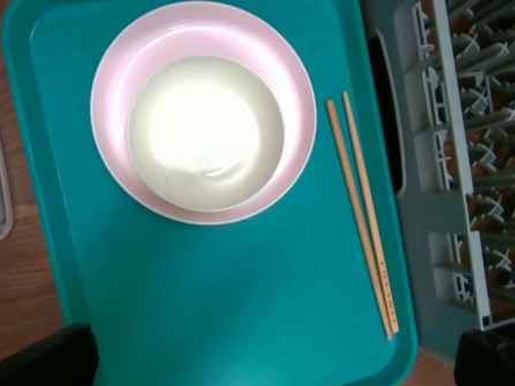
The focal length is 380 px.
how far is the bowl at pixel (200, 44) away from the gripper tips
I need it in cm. 29.5 cm
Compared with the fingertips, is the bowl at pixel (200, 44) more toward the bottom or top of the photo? top
